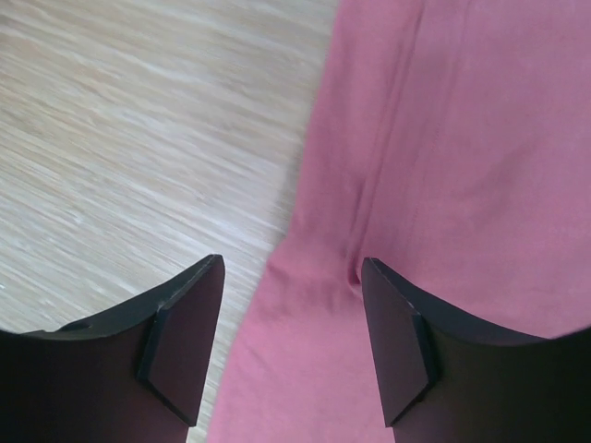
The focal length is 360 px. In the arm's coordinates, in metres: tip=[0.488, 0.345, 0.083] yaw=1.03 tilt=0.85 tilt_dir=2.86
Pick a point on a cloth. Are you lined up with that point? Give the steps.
Cloth: at (448, 151)
Spot straight below the gripper: (316, 249)
Offset right in the picture: about 0.064 m
Offset up in the picture: about 0.050 m
Picture right, in the arm's axes = (cos(yaw), sin(yaw)) = (cos(1.03), sin(1.03)) = (0.515, 0.857)
Picture up, in the arm's axes = (-sin(yaw), cos(yaw)) = (-0.857, 0.515)
Move = offset right * picture right + offset up * picture up = 0.064 * (0.515, 0.857) + 0.050 * (-0.857, 0.515) = (-0.010, 0.081) m
New position = tip + move = (0.488, 0.345) + (-0.010, 0.081) = (0.478, 0.426) m
Distance to move = sqrt((-0.010)^2 + 0.081^2) = 0.082 m
Lined up (within 0.02 m)? 0.082 >= 0.02, so no
